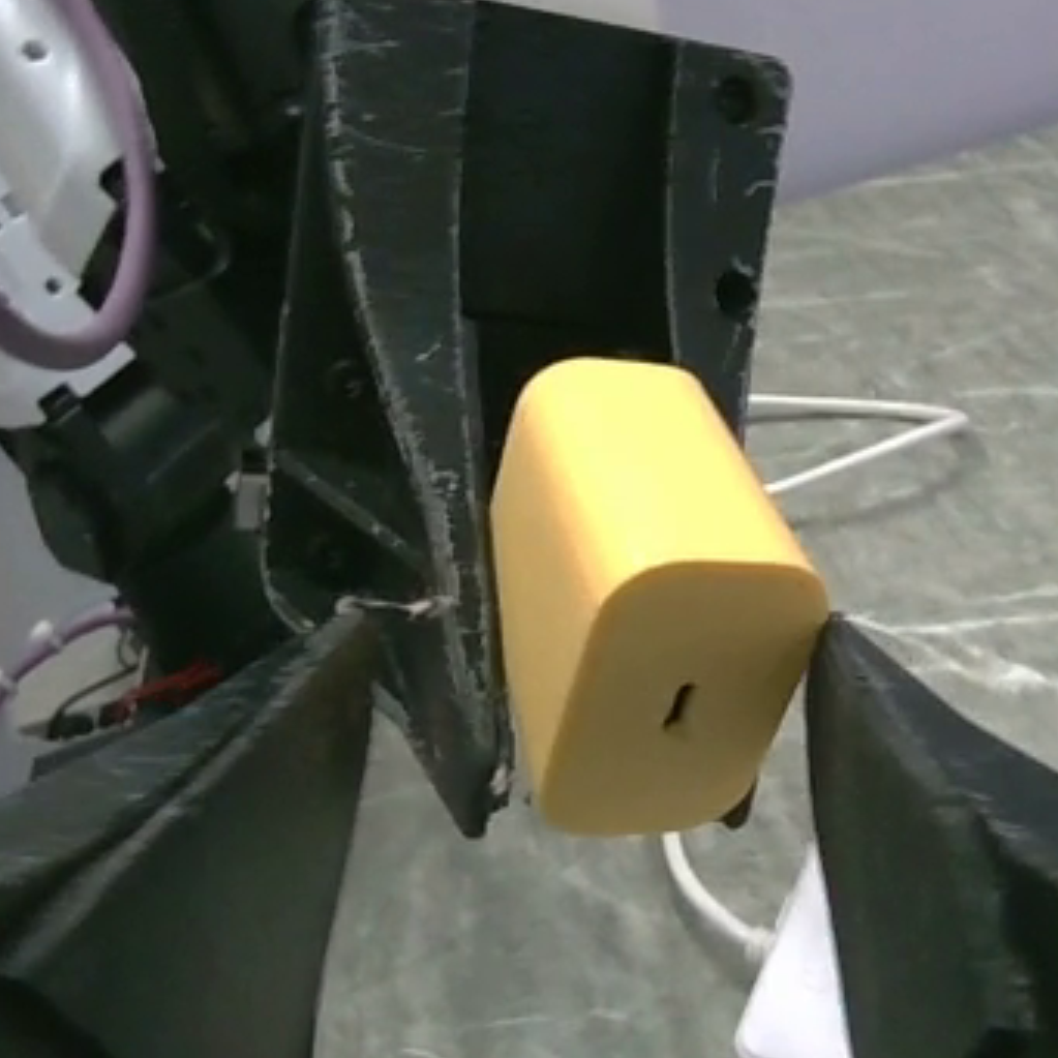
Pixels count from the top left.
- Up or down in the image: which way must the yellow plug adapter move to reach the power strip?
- Down.
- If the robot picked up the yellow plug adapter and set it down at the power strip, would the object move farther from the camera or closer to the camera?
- Farther.
